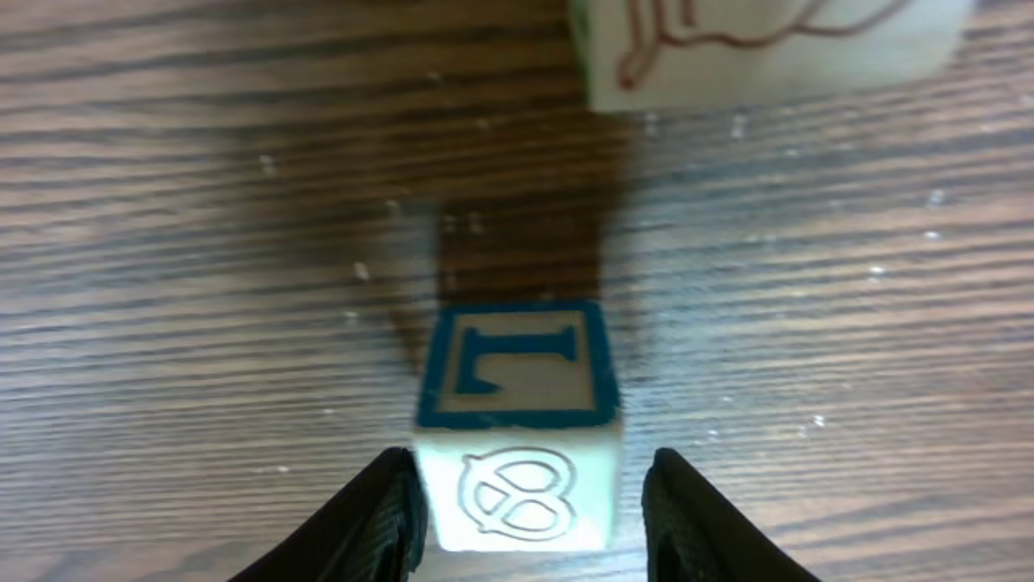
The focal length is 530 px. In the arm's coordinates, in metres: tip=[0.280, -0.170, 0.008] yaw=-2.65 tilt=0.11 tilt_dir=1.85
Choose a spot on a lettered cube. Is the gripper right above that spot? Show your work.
Lettered cube: pixel (519, 414)
Where the gripper would land: (513, 477)
Error right in the picture ≈ 0.001 m
Error up in the picture ≈ 0.025 m
Picture right, in the arm's axes = (cos(yaw), sin(yaw)) = (cos(-2.65), sin(-2.65)) = (-0.882, -0.472)
Picture up, in the arm's axes = (-sin(yaw), cos(yaw)) = (0.472, -0.882)
Move = error right · picture right + error up · picture up = 0.001 · (-0.882, -0.472) + 0.025 · (0.472, -0.882) = (0.011, -0.023) m
Goal = tip + move = (0.280, -0.170) + (0.011, -0.023) = (0.291, -0.193) m
Length of the move = √(0.011² + (-0.023)²) = 0.025 m
Lined up (within 0.02 m)? 0.025 ≥ 0.02, so no
